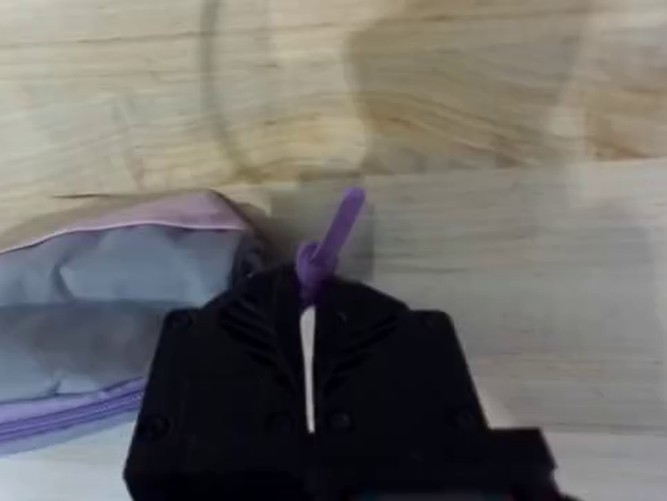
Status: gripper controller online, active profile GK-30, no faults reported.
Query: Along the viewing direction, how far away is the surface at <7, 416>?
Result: approximately 19.5 centimeters
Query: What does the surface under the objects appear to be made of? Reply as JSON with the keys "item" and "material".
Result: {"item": "surface", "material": "wood or wood-look material"}
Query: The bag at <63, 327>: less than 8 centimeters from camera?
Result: no
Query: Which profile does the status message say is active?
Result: GK-30
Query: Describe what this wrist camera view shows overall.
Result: A black gripper reaches in from the bottom of the view, with a thin purple item at the tip of its fingers. To the left is a soft grey pouch or bag with pink and purple trim, resting on a pale surface with a wood-grain pattern. The picture is a little blurry, and faint shadows fall across the surface.
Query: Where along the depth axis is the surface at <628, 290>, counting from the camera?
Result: approximately 21.7 centimeters
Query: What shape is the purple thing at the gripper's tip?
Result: It is a thin, narrow strip with a knot-like lump near its lower end.
